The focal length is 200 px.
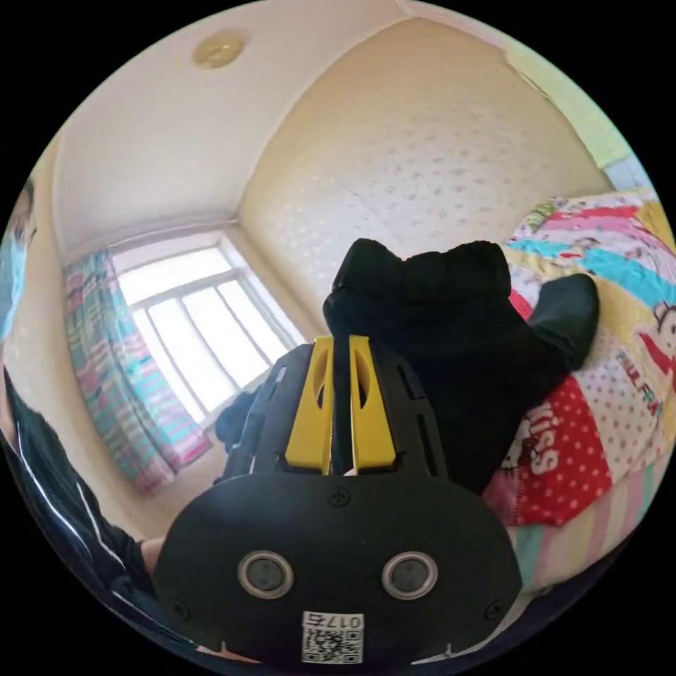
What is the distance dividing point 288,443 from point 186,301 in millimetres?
2507

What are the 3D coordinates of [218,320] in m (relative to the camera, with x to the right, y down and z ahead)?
(-1.365, -0.262, 1.996)

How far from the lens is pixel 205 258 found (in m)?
2.208

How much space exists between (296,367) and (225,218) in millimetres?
3333

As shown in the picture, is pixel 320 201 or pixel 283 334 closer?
pixel 320 201

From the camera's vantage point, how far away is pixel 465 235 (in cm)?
125.7

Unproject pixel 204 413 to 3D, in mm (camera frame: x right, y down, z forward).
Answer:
(-1244, 648, 1515)

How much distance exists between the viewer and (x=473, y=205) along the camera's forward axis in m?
1.103

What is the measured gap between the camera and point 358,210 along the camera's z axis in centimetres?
162.4

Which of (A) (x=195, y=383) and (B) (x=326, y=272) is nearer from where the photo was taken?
(A) (x=195, y=383)

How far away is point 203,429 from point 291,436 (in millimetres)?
1724

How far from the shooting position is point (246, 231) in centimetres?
248.3

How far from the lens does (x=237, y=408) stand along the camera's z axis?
68.1cm

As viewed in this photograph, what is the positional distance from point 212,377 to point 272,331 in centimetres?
96.3

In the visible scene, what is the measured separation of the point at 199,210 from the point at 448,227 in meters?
2.960

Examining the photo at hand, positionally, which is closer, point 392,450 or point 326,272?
point 392,450

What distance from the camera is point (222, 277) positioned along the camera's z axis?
7.387ft

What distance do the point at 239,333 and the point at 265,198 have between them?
1789 mm

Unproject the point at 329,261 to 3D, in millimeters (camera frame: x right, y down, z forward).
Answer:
(-94, -899, 2049)

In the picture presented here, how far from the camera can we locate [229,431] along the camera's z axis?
2.189 ft

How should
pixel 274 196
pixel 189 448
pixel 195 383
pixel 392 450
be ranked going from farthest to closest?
1. pixel 274 196
2. pixel 195 383
3. pixel 189 448
4. pixel 392 450

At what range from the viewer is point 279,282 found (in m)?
2.507

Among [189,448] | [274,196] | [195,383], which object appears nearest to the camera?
[189,448]
